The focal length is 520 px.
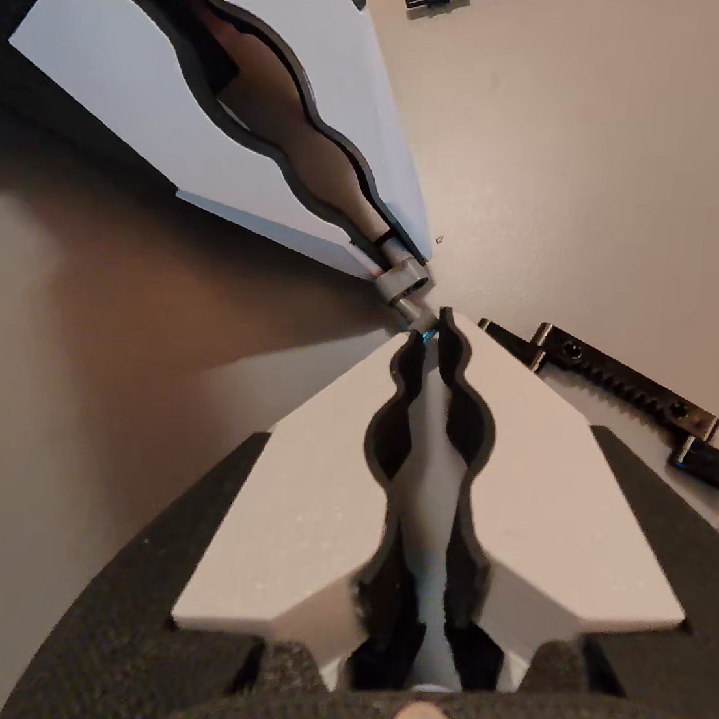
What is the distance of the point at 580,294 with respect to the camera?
155mm

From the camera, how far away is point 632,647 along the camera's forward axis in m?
0.06

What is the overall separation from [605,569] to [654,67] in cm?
18.1

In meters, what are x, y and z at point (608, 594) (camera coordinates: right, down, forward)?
(0.032, 0.030, 0.062)

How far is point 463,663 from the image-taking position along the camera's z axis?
132 mm

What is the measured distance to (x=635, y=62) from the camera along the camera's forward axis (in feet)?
0.57

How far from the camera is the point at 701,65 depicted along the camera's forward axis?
0.553 ft

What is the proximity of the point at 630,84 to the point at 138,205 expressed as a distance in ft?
0.57

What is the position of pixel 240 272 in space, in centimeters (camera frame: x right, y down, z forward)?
(-3.7, -2.8, 18.1)

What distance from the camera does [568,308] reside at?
0.15 m

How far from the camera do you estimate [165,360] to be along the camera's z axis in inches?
6.95

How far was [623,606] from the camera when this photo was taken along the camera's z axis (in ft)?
0.20

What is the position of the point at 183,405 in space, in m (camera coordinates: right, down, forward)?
(-0.053, 0.015, 0.171)

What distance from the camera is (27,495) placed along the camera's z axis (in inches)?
6.76
